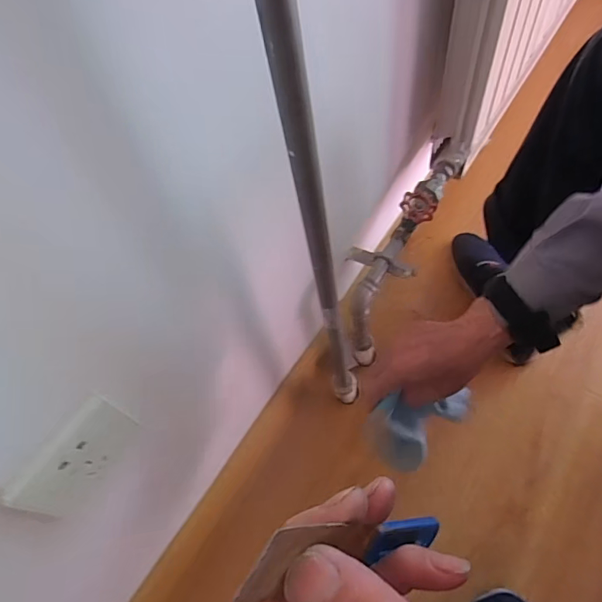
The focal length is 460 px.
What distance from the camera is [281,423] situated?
69.2cm

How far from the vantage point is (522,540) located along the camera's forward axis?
24.22 inches

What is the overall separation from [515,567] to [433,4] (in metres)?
0.764

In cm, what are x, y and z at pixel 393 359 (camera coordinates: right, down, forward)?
(9.2, 5.7, 44.2)

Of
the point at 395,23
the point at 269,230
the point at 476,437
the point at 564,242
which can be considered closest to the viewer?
the point at 564,242

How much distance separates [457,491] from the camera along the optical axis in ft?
2.191

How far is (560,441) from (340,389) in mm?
353

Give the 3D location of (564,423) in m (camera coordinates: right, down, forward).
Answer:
(0.418, 0.193, 0.680)

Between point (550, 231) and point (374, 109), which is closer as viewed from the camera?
point (550, 231)

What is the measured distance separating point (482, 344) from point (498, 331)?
0.066 feet

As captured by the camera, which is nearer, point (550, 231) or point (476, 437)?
point (550, 231)

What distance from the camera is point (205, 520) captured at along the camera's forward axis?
67.6cm

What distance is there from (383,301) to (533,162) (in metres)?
0.344

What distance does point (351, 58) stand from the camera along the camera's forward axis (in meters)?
0.647

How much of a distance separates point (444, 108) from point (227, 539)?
0.717 metres

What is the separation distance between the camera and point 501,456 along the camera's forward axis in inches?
26.75

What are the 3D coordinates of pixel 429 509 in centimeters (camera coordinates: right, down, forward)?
(19.2, 30.7, 65.8)

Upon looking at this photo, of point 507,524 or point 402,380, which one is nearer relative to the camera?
point 402,380

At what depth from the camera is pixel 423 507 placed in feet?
2.165

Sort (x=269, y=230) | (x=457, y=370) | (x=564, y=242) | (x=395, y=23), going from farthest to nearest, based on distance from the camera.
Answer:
(x=395, y=23) → (x=269, y=230) → (x=457, y=370) → (x=564, y=242)

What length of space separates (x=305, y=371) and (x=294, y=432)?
0.098 metres

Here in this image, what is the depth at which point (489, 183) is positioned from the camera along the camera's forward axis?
1.493 meters

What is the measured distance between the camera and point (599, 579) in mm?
560
